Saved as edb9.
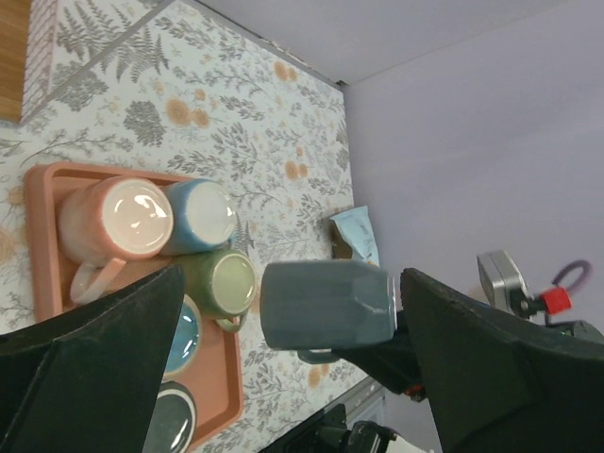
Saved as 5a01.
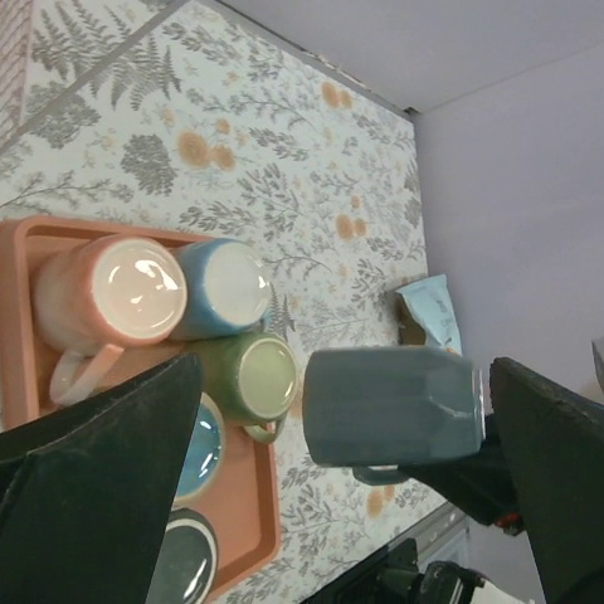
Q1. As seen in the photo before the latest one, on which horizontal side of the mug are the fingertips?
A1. Right

